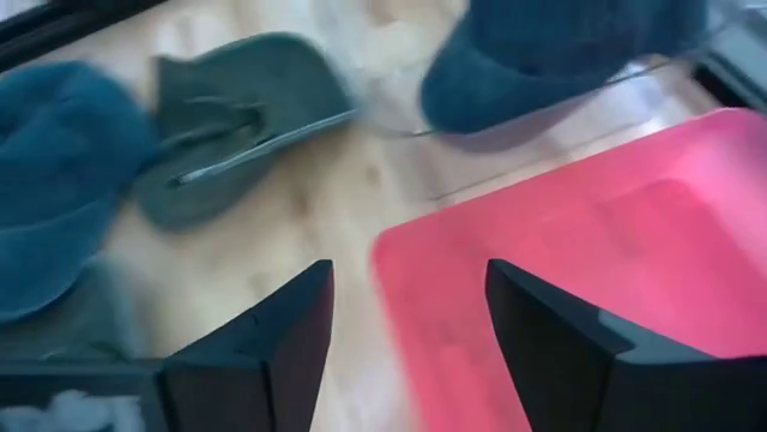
Prompt: If the robot picked up the denim hat at (78, 137) and carried it over to the brim at (46, 247), would it move up or down in the image?
Response: down

Prompt: From the wrist camera's view, toward which side should the brim at (46, 247) be moved to get in line with the gripper?
Response: right

Prompt: In this photo, is the gripper on the right or the left side of the denim hat at (78, 137)?
Response: right

Prompt: Determine whether a 0.4 m forward translation of the gripper moves the fingertips beyond the point level with the brim at (46, 247). True or false?
Response: true

